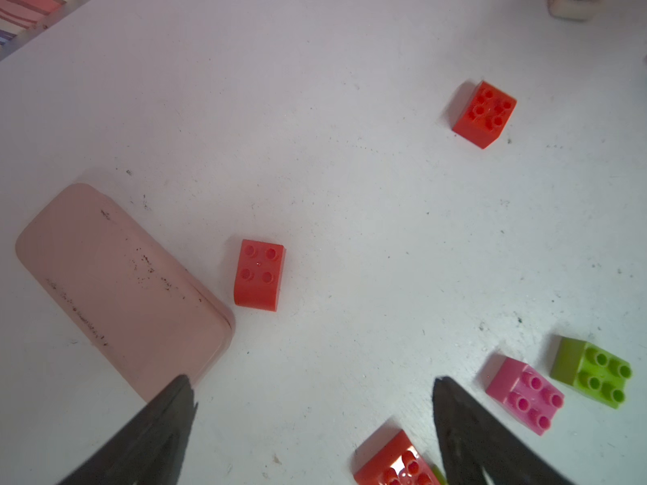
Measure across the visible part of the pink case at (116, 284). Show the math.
Real span ≈ 16.0 cm
Opposite edges: (42, 209), (205, 373)
Span in pixels = √((205 − 42)² + (373 − 209)²) = 231 px
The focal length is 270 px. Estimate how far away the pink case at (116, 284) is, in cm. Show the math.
Distance = focal length × real span ÷ span in pixels = 270 × 16.0 ÷ 231 = 18.7 cm
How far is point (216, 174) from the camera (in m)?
0.232
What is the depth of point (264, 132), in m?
0.238
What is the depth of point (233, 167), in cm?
23.3
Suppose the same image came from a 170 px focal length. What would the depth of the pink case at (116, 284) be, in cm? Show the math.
Distance = focal length × real span ÷ span in pixels = 170 × 16.0 ÷ 231 = 11.8 cm
